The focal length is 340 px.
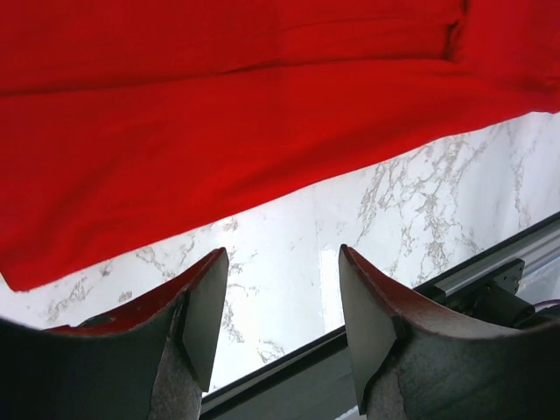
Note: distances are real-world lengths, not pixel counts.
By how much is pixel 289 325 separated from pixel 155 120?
234 mm

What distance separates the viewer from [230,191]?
258 mm

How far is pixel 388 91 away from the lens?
29.1 cm

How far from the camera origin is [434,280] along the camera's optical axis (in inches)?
17.68

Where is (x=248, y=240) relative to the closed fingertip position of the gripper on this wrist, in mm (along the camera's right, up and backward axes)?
(-29, -5, -137)

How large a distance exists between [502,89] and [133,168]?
36.1 cm

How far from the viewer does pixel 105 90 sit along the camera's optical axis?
7.74 inches

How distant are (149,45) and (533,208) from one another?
21.91 inches

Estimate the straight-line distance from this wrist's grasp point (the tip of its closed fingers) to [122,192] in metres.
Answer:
0.130

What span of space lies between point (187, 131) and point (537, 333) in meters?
0.220

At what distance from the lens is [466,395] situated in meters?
0.051

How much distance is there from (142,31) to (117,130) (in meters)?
0.059

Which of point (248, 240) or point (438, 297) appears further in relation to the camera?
point (438, 297)

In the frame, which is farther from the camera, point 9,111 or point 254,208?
point 254,208

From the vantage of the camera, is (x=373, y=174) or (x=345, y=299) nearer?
(x=345, y=299)

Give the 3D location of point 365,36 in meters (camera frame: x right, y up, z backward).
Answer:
(0.062, 0.135, -0.261)

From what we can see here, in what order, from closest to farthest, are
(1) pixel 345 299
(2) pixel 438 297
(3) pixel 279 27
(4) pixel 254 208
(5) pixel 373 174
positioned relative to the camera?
(1) pixel 345 299 < (3) pixel 279 27 < (4) pixel 254 208 < (5) pixel 373 174 < (2) pixel 438 297

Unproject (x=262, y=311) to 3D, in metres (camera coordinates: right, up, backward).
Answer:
(-0.021, -0.095, -0.323)

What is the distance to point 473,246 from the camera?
18.34 inches

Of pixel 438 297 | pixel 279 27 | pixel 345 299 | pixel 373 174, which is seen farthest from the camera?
pixel 438 297

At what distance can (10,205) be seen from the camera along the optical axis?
0.194m

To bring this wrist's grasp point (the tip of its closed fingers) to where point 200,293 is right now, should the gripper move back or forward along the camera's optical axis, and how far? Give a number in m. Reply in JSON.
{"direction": "back", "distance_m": 0.048}

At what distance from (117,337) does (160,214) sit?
19.7cm

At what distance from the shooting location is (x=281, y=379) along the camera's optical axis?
371mm

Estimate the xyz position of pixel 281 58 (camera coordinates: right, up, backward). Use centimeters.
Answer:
(-0.3, 10.6, -23.7)

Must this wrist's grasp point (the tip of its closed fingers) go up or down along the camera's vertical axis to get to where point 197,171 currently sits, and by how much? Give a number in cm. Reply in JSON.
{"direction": "up", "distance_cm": 4.7}

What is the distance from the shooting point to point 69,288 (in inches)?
9.08
